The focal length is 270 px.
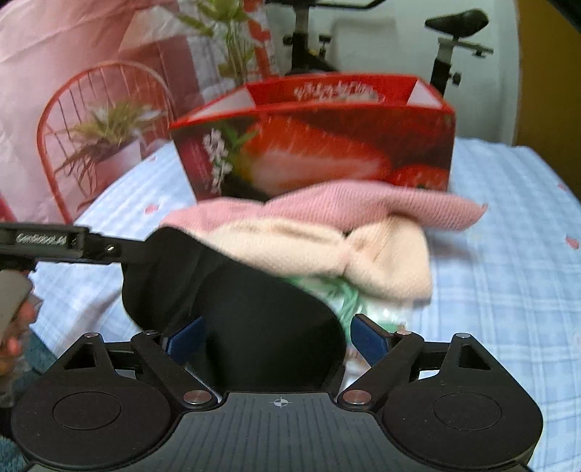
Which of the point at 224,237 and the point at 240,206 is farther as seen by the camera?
the point at 240,206

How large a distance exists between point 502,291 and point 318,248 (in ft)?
0.563

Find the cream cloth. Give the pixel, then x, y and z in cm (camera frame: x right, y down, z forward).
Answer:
(327, 251), at (3.6, -0.2, 20.1)

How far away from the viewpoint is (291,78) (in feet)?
1.269

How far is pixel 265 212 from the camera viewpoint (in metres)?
0.247

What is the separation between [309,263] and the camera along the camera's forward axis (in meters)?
0.199

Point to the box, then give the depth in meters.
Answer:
[327,145], 0.236 meters

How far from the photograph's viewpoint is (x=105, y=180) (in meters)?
0.583

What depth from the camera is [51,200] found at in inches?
18.69

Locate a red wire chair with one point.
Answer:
[91,109]

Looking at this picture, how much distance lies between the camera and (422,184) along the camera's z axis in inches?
9.01

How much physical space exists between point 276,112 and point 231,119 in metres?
0.050

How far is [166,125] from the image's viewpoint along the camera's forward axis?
0.673m

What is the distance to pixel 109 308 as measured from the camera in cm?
25.5

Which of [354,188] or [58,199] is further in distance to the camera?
[58,199]

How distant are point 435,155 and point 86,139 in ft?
2.323

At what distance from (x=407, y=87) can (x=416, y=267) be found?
32.5 centimetres

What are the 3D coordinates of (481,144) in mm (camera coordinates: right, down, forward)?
(400, -216, 391)

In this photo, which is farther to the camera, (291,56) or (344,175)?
(291,56)

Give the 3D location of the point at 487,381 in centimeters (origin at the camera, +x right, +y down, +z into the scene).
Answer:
(5.6, 3.4, 5.1)
